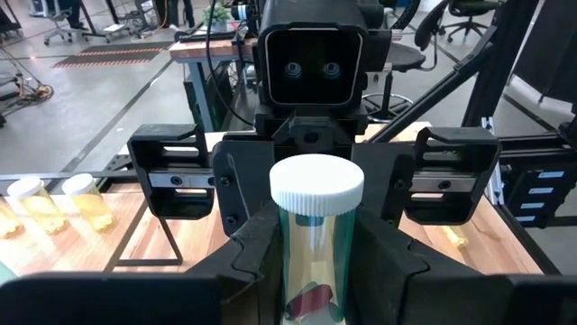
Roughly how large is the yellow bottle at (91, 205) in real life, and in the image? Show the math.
Physical size: about 6.4 cm
Edges: (73, 177), (106, 227)
Size in the image = sqrt((106 - 73)^2 + (227 - 177)^2) = 60 px
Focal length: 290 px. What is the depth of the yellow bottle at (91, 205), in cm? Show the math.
Depth = focal length * physical size / size in the image = 290 * 6.4 / 60 = 30.9 cm
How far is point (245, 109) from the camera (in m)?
2.458
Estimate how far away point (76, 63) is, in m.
4.026
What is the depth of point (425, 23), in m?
1.688
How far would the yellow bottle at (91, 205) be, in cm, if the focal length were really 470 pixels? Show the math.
Depth = focal length * physical size / size in the image = 470 * 6.4 / 60 = 50.1 cm
